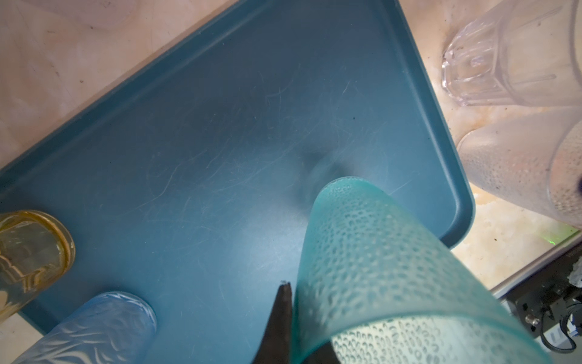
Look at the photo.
is the camera less than 10 cm away from the point at (278,280) no
How much distance separates the camera from the point at (160,217)? In cm, please. 17.6 cm
Of the point at (527,283) and the point at (126,220), which has the smaller depth? the point at (126,220)
